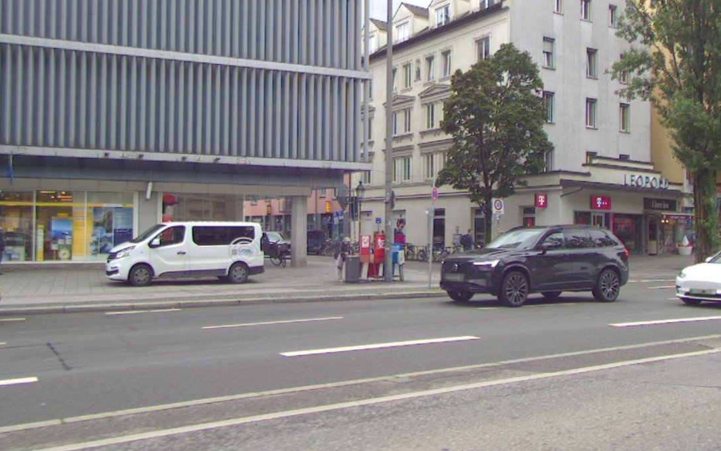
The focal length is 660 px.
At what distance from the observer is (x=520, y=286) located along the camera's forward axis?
562 inches

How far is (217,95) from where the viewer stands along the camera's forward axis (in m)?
27.6

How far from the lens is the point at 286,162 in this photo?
2803 cm

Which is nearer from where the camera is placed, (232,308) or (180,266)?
(232,308)

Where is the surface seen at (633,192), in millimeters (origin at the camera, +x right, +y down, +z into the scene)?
(16912, -1962, 41449)

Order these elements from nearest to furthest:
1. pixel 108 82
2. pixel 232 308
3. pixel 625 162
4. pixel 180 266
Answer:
pixel 232 308 → pixel 180 266 → pixel 108 82 → pixel 625 162

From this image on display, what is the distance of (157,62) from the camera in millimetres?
26548

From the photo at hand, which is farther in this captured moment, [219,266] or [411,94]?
[411,94]

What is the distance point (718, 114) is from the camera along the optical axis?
97.1 feet

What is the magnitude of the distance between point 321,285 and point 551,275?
6.55 metres

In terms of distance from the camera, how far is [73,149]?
80.4ft

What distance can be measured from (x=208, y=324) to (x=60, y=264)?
18.2 meters

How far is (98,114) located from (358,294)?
1482 centimetres

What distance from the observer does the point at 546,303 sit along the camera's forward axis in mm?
13957

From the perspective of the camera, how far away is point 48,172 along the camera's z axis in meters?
25.0

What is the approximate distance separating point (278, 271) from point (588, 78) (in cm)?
2841

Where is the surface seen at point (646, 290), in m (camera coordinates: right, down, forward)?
(7.57, 1.65, 17.75)

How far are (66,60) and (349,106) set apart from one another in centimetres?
1180

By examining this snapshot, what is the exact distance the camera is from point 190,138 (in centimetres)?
2713

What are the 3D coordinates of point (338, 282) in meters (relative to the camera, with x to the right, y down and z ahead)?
(-0.69, 1.66, 20.06)

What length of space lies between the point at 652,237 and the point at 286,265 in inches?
1052

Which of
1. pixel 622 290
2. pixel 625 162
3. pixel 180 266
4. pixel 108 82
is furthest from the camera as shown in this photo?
pixel 625 162

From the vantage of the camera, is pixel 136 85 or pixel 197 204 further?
pixel 197 204
